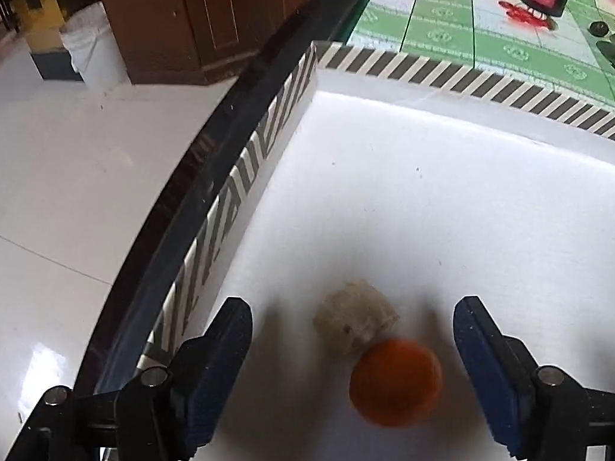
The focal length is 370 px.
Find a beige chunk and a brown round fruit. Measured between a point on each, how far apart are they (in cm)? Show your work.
Beige chunk: at (358, 312), depth ≈ 12.3 cm
Brown round fruit: at (398, 377), depth ≈ 11.5 cm
Difference in the image plane ≈ 2.5 cm
Depth difference = 12.3 − 11.5 = 0.8 cm
Distance = √(difference in the image plane² + depth difference²) = √(2.5² + 0.8²) = 2.6 cm
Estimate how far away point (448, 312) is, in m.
0.148
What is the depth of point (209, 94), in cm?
135.9
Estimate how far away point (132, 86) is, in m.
1.402
